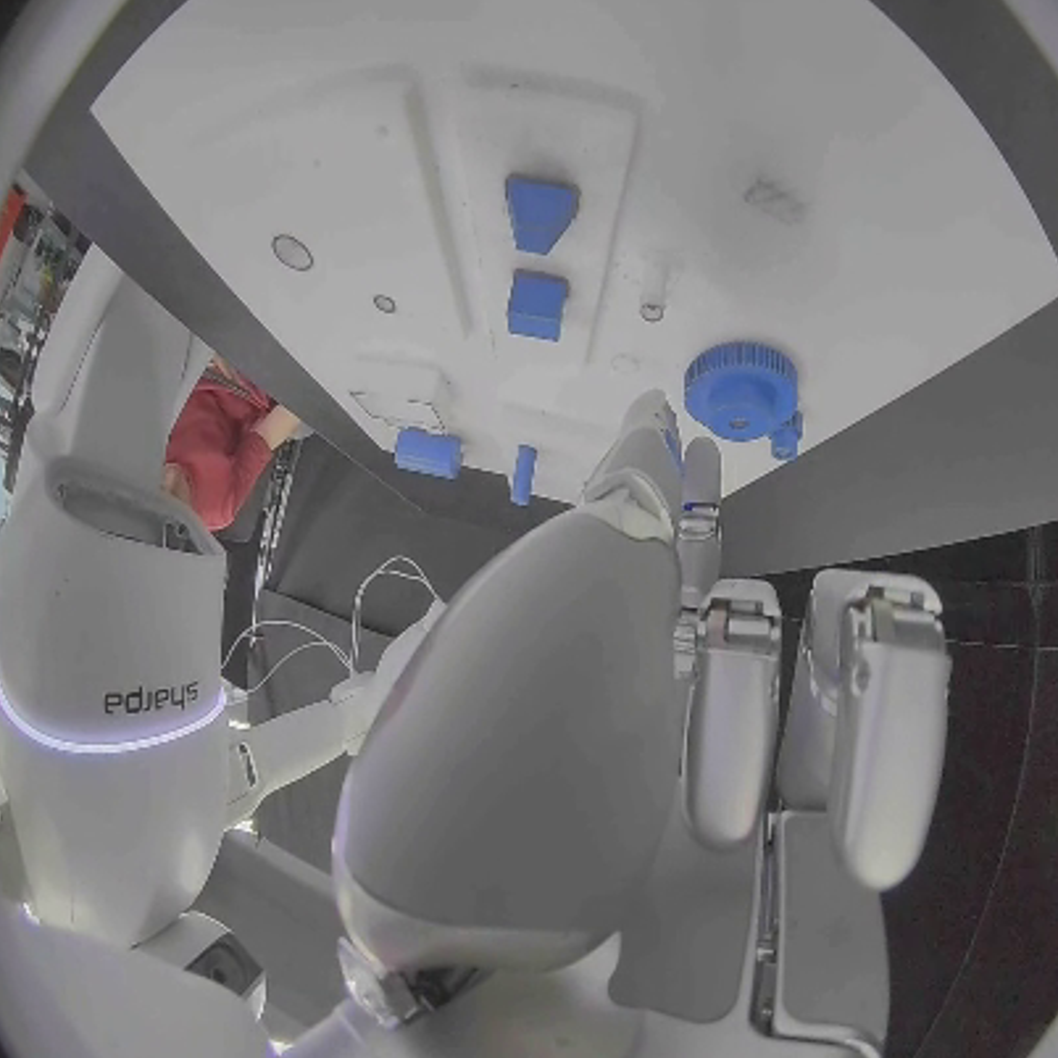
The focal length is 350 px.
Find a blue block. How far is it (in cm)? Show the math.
Location: (538, 303)
Endpoints: (531, 334), (541, 275)
Size in pixels = sqrt((541 - 531)**2 + (334 - 275)**2) = 60 px
True size ~ 2.1 cm
Distance = focal length * true size / size in pixels = 350 * 2.1 / 60 = 12.2 cm
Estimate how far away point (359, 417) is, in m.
0.316
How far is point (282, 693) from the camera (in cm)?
108.3
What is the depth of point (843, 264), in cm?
9.2
